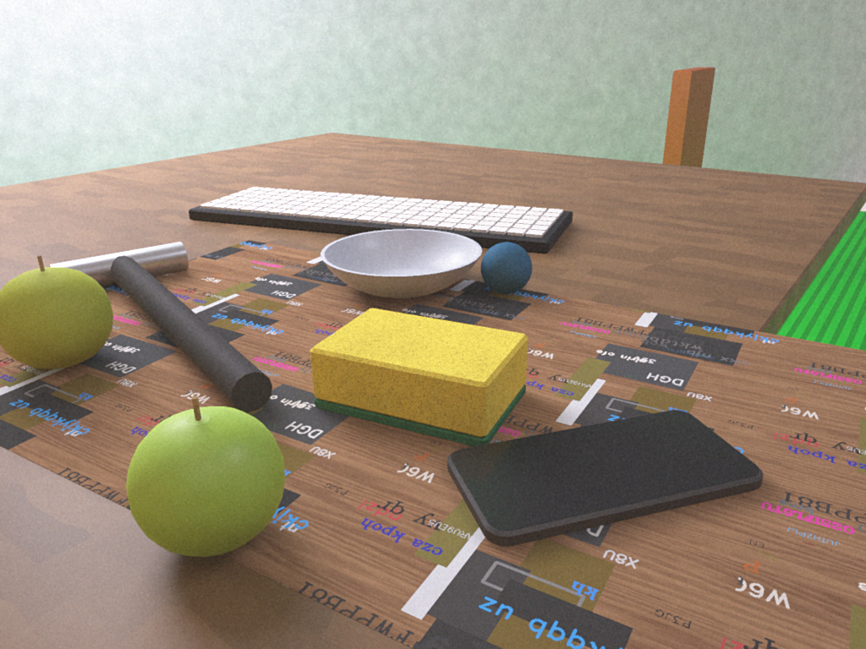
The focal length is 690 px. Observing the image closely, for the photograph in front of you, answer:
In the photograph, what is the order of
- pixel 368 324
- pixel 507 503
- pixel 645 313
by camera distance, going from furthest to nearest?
pixel 645 313 → pixel 368 324 → pixel 507 503

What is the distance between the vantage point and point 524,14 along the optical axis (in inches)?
121.48

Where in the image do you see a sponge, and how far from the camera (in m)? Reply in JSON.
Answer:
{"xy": [422, 374], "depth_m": 0.361}

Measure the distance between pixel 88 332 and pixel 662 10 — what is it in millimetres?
3560

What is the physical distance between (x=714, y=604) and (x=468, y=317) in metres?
0.301

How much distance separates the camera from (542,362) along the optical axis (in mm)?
455

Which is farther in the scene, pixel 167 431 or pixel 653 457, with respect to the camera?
pixel 653 457

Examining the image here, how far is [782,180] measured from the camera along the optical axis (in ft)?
3.258

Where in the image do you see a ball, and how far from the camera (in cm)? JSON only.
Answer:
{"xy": [506, 268], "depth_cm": 55.0}

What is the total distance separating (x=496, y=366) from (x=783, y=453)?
0.508 ft

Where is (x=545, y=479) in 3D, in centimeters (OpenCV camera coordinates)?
(5.3, 7.3, 32.3)

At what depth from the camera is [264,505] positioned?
0.277m

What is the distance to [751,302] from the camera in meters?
0.553

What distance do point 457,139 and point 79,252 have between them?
263.3 cm

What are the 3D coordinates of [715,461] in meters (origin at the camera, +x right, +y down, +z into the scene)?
(0.138, 0.067, 0.334)

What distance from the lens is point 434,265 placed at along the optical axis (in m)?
0.626

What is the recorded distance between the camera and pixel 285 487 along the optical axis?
33.4 centimetres

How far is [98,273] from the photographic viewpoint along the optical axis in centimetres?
59.1

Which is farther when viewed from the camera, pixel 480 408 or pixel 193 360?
pixel 193 360
